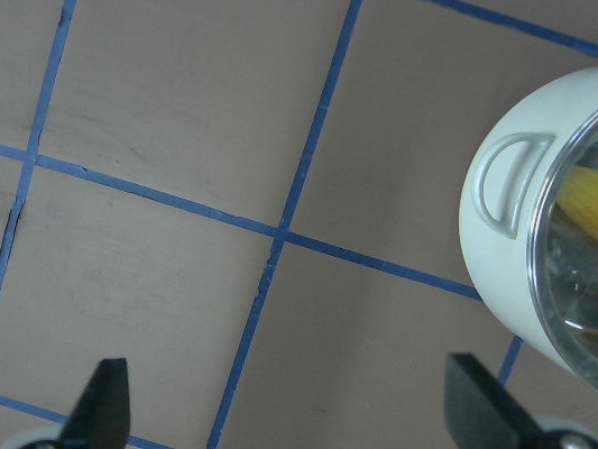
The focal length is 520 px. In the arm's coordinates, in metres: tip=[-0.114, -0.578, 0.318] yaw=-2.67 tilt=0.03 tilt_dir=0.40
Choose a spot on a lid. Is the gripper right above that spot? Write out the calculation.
Lid: pixel (564, 235)
Going straight down, the gripper lands at: (266, 208)
Gap right in the picture: about 0.245 m
Gap up in the picture: about -0.016 m
Picture right, in the arm's axes = (cos(yaw), sin(yaw)) = (cos(-2.67), sin(-2.67)) = (-0.891, -0.454)
Picture up, in the arm's axes = (-sin(yaw), cos(yaw)) = (0.454, -0.891)
Move = gap right * picture right + gap up * picture up = 0.245 * (-0.891, -0.454) + (-0.016) * (0.454, -0.891) = (-0.226, -0.097) m
New position = tip + move = (-0.114, -0.578) + (-0.226, -0.097) = (-0.340, -0.675) m
Distance to move = sqrt((-0.226)^2 + (-0.097)^2) = 0.246 m
Lined up (within 0.02 m)? 0.246 >= 0.02, so no
